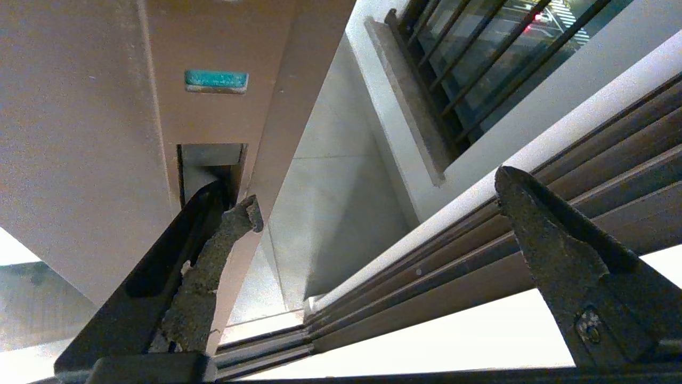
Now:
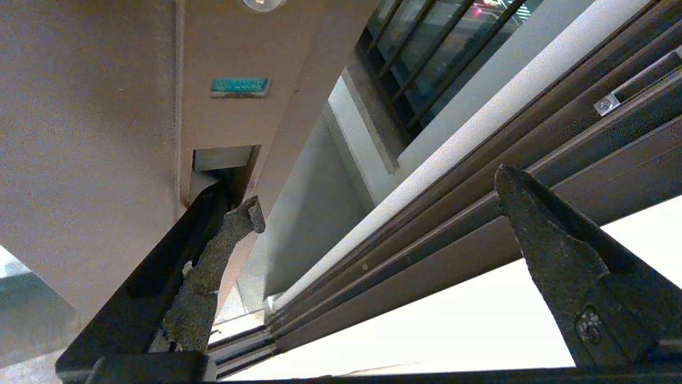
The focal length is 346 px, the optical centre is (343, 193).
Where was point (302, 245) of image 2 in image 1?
[344, 250]
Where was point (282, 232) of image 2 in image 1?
[324, 237]
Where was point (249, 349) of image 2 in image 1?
[283, 348]
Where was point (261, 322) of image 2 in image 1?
[300, 321]
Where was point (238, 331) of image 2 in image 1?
[275, 329]
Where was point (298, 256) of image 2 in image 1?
[339, 261]
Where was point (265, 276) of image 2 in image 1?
[307, 277]
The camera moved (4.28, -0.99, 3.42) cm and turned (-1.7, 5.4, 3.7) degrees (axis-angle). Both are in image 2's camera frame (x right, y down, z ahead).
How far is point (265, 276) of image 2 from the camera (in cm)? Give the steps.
Match in image 1: (307, 277)
Lens distortion: small
Corrected for the turn = (307, 277) rotated by (1.7, -5.4, -3.7) degrees = (279, 270)
Disparity in x = 279 - 265 = 14 px
Pixels from centre = 279 - 343 = -64 px
Depth = (focal length * move right - pixels from centre * move ahead) / disparity = (346 * 4.28 - (-64) * 3.42) / 14 = (1480.88 - (-218.88)) / 14 = 1699.76 / 14 = 121.4 cm
